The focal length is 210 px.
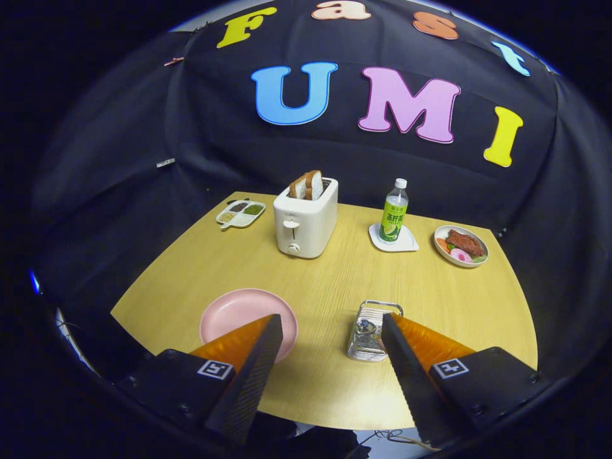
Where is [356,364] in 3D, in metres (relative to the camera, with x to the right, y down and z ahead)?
(0.079, 0.278, 0.291)

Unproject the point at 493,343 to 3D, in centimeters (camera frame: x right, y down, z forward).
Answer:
(40.2, 29.1, 24.7)

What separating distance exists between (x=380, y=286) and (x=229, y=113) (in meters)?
0.935

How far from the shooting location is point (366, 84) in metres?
0.508

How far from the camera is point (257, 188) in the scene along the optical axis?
0.936m

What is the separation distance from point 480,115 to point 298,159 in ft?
2.392

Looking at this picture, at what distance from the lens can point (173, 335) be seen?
1.124ft

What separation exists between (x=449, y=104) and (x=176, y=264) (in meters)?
1.058

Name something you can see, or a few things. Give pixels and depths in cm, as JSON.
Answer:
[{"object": "divided condiment dish", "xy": [240, 213], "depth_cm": 76.3}, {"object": "coaster", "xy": [405, 244], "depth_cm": 56.5}, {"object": "wooden table", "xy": [330, 280], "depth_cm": 48.3}, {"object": "bottle", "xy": [394, 210], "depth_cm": 50.6}, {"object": "toaster", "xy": [305, 218], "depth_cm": 47.6}, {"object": "pink plate", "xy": [241, 312], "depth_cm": 40.5}]

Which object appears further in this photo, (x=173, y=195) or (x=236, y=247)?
(x=173, y=195)

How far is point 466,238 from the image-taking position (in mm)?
519

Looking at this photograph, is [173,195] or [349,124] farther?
[173,195]

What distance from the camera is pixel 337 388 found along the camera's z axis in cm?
25.2

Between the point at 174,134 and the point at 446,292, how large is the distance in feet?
4.426

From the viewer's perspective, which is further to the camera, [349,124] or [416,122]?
[349,124]

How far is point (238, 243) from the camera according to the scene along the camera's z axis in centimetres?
63.4

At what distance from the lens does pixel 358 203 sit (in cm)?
82.1

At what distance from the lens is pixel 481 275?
0.422 m
